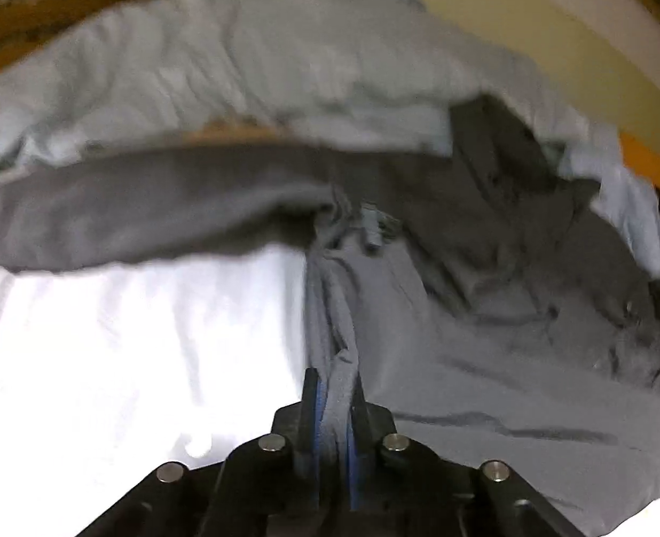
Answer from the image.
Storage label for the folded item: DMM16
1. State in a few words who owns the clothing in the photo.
Can't tell from the photo.
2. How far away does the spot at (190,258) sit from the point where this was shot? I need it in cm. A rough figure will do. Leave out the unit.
20
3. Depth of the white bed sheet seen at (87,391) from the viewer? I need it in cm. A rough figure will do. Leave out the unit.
12
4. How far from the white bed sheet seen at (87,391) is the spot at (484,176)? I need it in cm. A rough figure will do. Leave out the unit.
47
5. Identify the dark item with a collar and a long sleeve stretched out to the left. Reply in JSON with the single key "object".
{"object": "shirt"}
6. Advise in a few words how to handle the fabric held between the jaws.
Grip gently and lift slowly.
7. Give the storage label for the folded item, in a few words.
DMM16
